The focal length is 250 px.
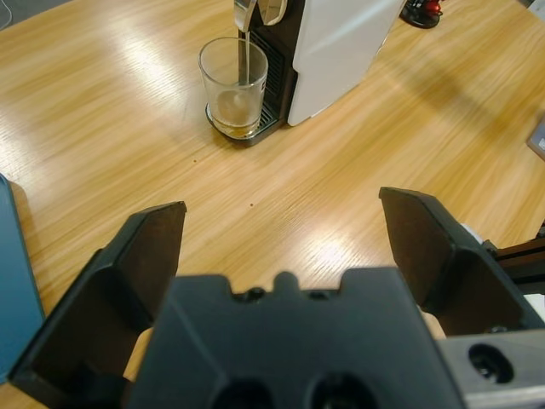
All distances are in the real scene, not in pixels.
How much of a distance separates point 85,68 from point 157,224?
0.417 m

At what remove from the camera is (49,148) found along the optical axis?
0.315 m

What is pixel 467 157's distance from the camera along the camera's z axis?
1.368ft

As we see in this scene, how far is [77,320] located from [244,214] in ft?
0.874

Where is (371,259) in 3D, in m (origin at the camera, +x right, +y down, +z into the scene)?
(0.123, 0.051, 0.333)

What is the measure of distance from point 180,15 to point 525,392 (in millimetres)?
575

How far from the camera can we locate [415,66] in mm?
471

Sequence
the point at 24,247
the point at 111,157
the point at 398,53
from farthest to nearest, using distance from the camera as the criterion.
1. the point at 398,53
2. the point at 111,157
3. the point at 24,247

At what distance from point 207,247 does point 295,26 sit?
9.74 inches

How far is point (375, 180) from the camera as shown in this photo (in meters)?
0.375

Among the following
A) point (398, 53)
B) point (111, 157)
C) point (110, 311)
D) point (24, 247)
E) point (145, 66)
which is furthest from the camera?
point (398, 53)

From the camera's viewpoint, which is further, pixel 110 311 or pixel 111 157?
pixel 111 157

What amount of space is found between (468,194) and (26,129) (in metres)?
0.631

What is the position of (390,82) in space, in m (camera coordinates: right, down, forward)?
(0.198, -0.246, 0.447)

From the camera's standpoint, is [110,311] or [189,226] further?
[189,226]

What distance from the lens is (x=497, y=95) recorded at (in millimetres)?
483

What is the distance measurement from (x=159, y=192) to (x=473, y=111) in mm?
550

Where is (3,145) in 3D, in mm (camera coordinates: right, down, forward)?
(-347, -95, 306)

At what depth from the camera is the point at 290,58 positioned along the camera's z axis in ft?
0.869

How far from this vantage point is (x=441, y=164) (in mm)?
403

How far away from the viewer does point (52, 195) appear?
0.974 feet

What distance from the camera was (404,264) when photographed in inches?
3.93

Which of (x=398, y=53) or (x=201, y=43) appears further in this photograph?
(x=398, y=53)
